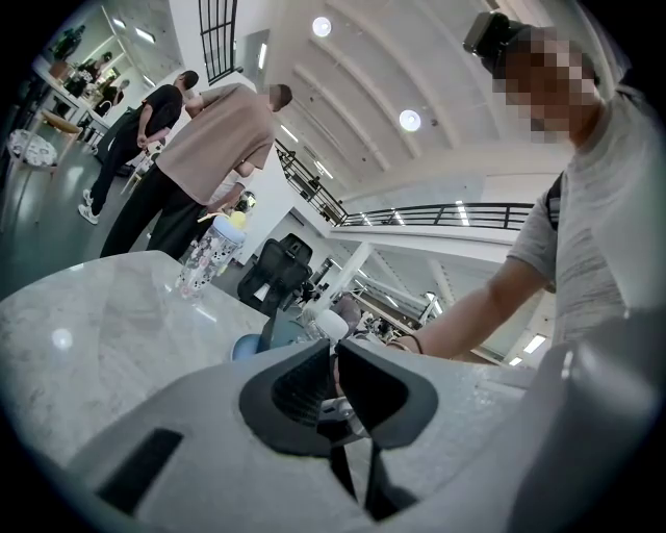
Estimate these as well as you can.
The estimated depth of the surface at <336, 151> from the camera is 5.968 m.
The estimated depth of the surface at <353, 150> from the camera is 5.414 m.
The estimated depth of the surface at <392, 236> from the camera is 3.256 m.
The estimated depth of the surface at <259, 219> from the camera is 3.500 m.
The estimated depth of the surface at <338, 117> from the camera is 4.429 m.
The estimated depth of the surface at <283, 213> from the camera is 3.809 m.
